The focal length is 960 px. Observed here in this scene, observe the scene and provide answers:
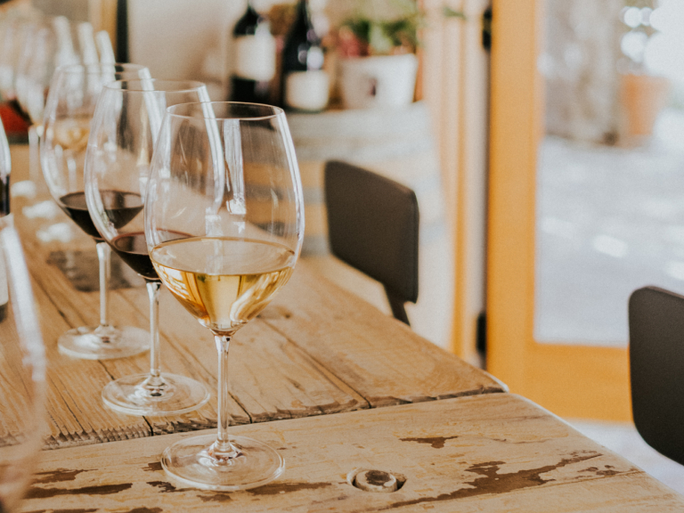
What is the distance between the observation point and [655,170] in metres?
2.66

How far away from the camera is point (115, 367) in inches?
30.0

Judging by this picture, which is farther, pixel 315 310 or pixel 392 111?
pixel 392 111

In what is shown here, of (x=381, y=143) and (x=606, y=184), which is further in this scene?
(x=606, y=184)

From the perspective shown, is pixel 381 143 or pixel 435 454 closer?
pixel 435 454

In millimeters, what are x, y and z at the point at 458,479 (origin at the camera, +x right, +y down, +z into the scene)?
(71, 137, 595)

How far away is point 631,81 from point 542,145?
0.28 m

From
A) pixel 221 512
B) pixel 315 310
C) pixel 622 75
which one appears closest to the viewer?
pixel 221 512

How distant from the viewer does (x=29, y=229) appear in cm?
118

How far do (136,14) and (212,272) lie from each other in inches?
76.7

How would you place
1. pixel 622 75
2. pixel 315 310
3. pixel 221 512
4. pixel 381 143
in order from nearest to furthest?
pixel 221 512 → pixel 315 310 → pixel 381 143 → pixel 622 75

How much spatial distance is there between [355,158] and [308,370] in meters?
1.26

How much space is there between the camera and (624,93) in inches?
101

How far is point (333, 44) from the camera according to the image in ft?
7.46

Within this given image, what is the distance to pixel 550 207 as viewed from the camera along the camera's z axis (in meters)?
2.61

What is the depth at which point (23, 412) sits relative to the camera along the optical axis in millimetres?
333

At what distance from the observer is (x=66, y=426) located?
0.65 m

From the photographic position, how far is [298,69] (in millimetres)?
2248

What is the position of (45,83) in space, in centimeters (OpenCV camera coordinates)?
(-39, -23, 126)

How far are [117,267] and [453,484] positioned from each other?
58cm

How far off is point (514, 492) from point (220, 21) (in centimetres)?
200

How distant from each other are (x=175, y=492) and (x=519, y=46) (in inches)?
81.5

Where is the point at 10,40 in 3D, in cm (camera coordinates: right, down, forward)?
(-47, -31, 134)
